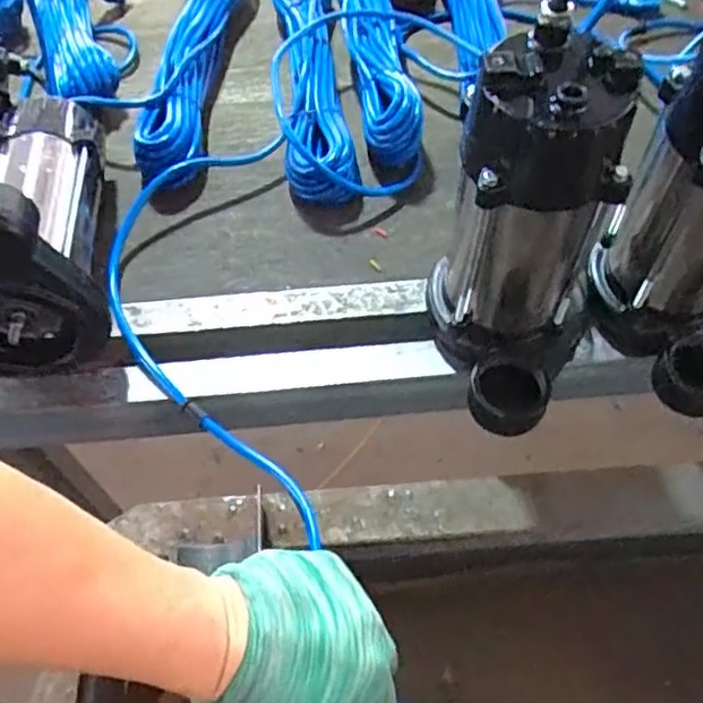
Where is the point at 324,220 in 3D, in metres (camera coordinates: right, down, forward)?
(-0.025, -0.122, 0.658)

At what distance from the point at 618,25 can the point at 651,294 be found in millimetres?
398

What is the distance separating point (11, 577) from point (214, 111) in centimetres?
57.8

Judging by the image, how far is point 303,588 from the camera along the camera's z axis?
0.40 meters

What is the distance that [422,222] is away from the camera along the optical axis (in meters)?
0.65

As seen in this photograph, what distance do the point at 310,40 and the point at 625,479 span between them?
1.688 ft

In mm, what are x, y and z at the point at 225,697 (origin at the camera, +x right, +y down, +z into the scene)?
(-64, 177, 367)

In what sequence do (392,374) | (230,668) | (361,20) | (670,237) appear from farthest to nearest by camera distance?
(361,20)
(392,374)
(670,237)
(230,668)

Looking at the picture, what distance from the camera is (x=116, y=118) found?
693 mm

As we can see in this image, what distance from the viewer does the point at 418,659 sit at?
61.4cm

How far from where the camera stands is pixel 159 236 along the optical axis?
25.76 inches

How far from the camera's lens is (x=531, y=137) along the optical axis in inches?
14.88

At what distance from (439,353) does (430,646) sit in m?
0.26

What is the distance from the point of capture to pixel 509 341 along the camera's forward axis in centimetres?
53.4

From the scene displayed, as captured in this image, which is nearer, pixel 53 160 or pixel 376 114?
pixel 53 160

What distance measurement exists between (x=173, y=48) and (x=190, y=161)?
145 millimetres

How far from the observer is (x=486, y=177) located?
1.329 ft

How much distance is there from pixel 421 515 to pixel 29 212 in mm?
333

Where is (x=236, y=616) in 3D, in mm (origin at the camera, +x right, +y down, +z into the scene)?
(-61, 140, 380)

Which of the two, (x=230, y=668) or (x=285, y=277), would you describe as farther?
(x=285, y=277)

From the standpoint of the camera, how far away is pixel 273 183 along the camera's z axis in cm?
68.5

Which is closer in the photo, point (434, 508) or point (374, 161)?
point (434, 508)

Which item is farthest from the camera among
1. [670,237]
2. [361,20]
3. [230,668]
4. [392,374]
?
[361,20]
